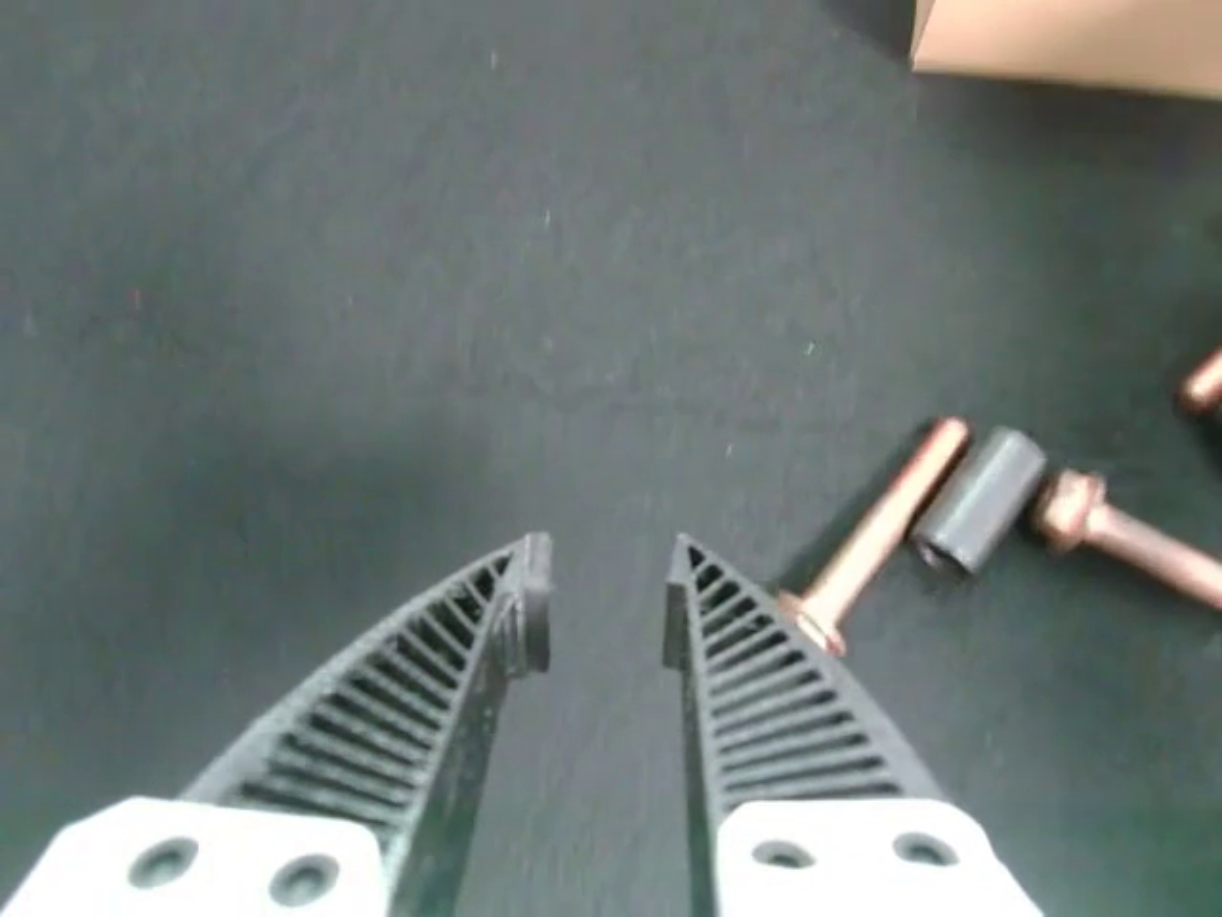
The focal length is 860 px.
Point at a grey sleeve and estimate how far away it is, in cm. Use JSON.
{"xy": [982, 503], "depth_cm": 20.4}
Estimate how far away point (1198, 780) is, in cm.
19.2
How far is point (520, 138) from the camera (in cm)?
26.8
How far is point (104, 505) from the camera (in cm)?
24.0
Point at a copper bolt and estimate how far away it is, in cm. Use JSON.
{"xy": [881, 530], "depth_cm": 20.9}
